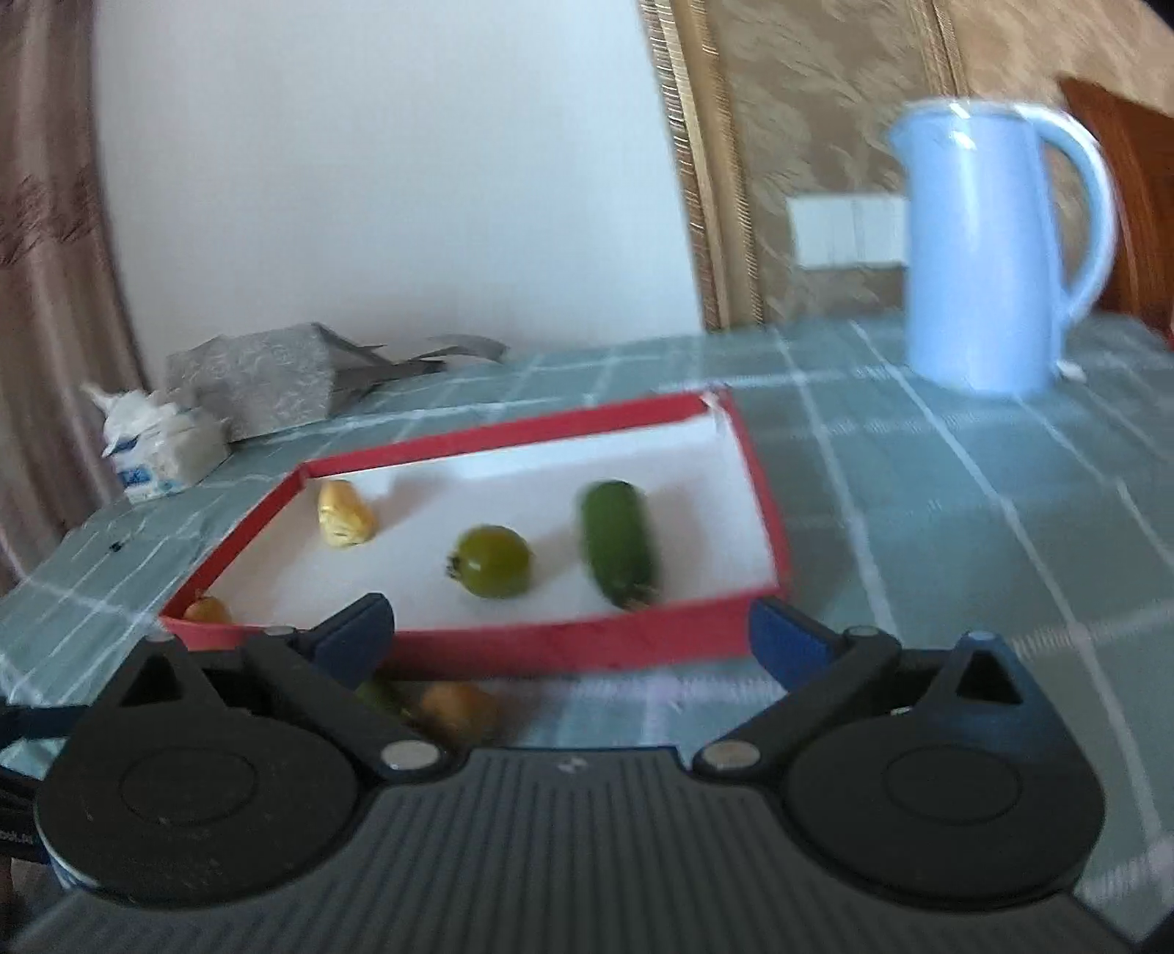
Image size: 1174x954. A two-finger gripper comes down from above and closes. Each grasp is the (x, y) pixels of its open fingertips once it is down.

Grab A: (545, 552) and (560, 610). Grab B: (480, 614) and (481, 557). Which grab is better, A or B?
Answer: B

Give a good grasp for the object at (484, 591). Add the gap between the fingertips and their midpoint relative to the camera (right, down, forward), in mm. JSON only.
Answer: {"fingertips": [[427, 597], [567, 566]], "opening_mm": 70, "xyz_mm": [-35, 56, 257]}

